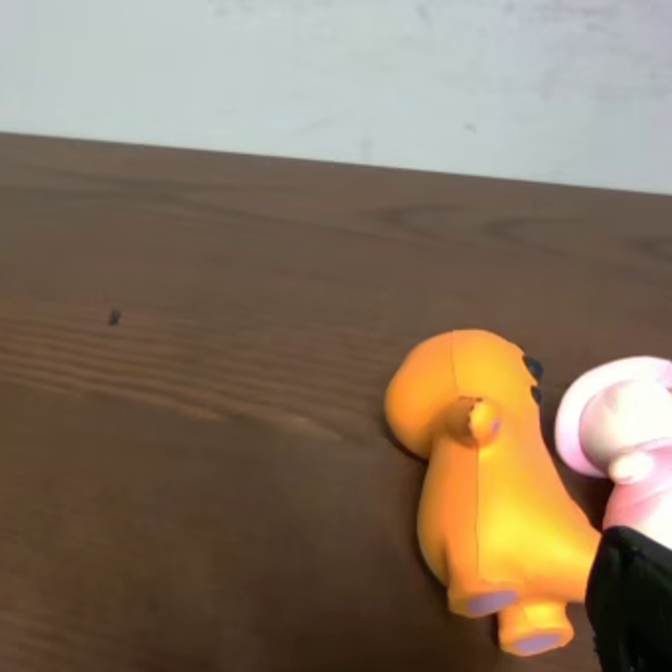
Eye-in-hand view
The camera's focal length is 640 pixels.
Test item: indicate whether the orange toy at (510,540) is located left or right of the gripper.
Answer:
Right.
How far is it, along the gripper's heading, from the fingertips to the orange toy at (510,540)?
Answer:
9.8 centimetres.
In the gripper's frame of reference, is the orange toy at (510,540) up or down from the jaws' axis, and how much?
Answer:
9.0 centimetres down.
